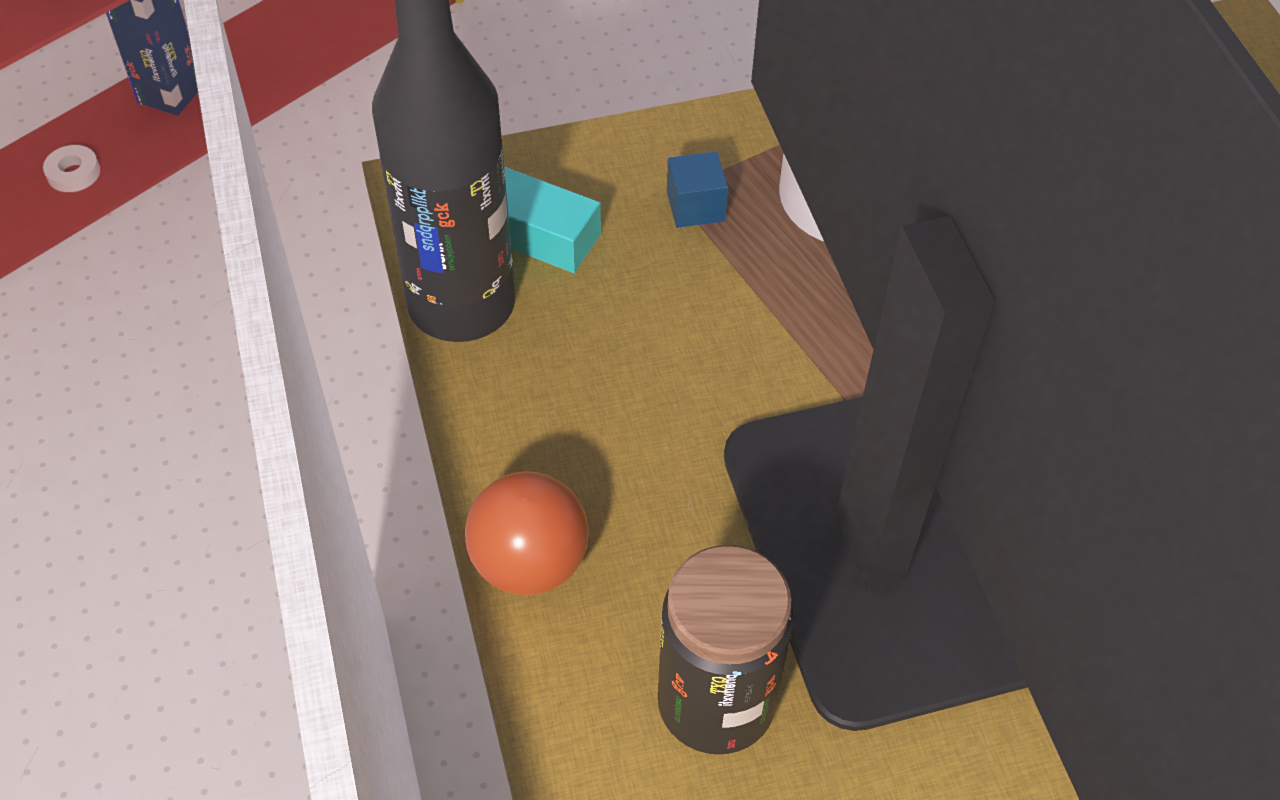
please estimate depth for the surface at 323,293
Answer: 200.3 cm
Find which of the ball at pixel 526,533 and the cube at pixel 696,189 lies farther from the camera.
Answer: the cube
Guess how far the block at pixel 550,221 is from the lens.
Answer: 105.8 cm
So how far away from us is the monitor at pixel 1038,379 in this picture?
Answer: 68.1 cm
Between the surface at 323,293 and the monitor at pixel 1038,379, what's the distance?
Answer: 145.6 cm
